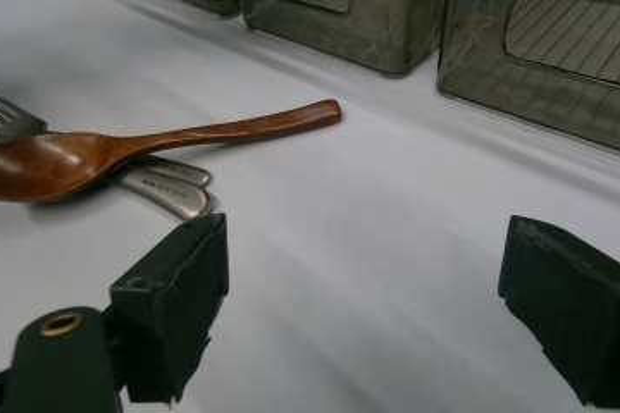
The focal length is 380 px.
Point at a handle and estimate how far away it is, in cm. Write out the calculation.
Pixel: (183, 198)
Edges: (153, 202), (167, 176)
Apparent size = √((167 − 153)² + (202 − 176)²) = 30 px
Actual size ≈ 1.5 cm
Depth = focal length × actual size / apparent size = 380 × 1.5 / 30 = 19.0 cm
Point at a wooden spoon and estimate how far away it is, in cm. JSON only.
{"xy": [37, 167], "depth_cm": 18.0}
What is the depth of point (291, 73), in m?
0.243
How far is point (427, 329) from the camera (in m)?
0.128
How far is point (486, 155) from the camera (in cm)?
17.6
